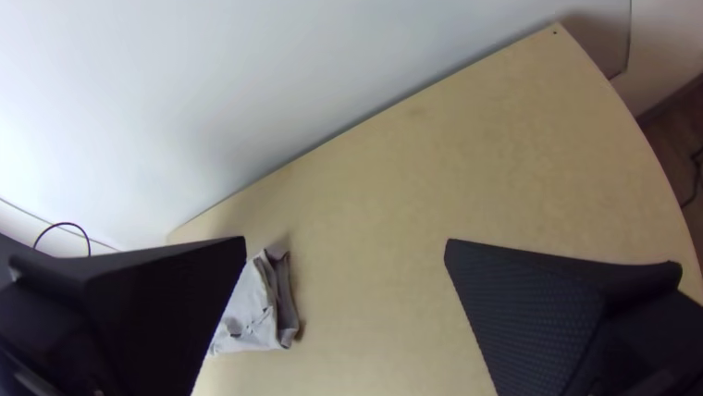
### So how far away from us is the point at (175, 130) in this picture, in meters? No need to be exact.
Estimated at 0.56 m.

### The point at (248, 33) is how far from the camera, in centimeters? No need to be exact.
The depth is 41 cm.

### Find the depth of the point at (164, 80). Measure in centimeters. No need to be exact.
Approximately 45 cm.

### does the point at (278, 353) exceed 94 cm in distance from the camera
no

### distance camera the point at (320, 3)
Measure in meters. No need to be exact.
Approximately 0.39 m.

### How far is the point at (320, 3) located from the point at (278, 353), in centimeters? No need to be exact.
Looks like 59 cm.

